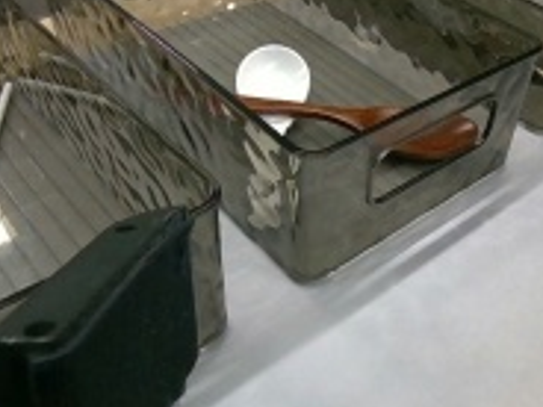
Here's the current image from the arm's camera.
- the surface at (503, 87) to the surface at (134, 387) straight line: 256 mm.
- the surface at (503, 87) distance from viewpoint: 291 mm.
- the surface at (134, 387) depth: 82 mm.
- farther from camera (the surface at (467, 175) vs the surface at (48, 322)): The surface at (467, 175).
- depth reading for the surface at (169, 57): 297 mm.
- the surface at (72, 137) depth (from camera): 349 mm.
